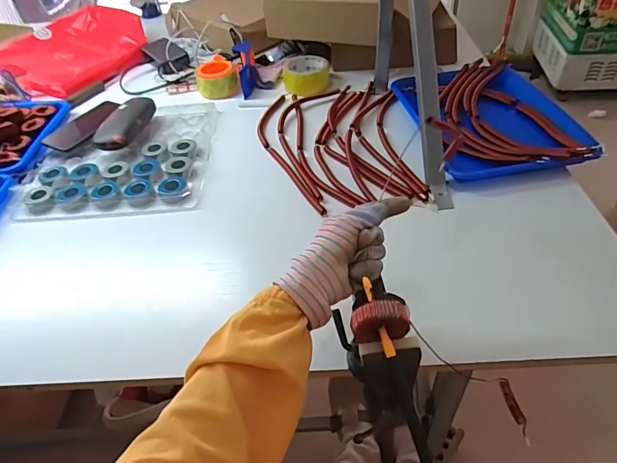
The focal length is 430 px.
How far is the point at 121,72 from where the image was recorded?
1.00m

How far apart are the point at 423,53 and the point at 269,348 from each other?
0.48 metres

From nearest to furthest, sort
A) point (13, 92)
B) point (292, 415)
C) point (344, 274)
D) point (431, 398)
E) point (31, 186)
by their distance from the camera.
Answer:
point (292, 415) → point (344, 274) → point (31, 186) → point (431, 398) → point (13, 92)

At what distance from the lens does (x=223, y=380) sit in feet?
1.11

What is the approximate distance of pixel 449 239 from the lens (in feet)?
2.13

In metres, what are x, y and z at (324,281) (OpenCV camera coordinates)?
(0.015, 0.045, 0.397)

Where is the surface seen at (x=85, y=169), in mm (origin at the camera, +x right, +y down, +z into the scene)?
(-376, -105, 732)

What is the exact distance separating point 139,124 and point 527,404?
1.31 m

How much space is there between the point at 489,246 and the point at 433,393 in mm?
336

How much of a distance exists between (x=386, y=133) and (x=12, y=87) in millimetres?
786

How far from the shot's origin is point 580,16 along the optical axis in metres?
1.79

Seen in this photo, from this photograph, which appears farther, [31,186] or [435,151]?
[31,186]

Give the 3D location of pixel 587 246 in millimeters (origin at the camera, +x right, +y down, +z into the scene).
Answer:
(357, 19, 554)

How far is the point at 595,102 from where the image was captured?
201.2cm

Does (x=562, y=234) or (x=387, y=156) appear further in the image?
(x=387, y=156)

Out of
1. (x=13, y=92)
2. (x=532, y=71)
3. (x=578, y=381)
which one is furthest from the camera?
(x=532, y=71)

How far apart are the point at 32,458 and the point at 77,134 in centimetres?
89.5

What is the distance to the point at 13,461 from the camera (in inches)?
44.13

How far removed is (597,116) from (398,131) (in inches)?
63.71

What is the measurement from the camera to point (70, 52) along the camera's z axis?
106.0 centimetres

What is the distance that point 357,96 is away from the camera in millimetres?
850

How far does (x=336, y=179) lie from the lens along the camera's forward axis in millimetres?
679

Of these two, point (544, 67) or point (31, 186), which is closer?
point (31, 186)
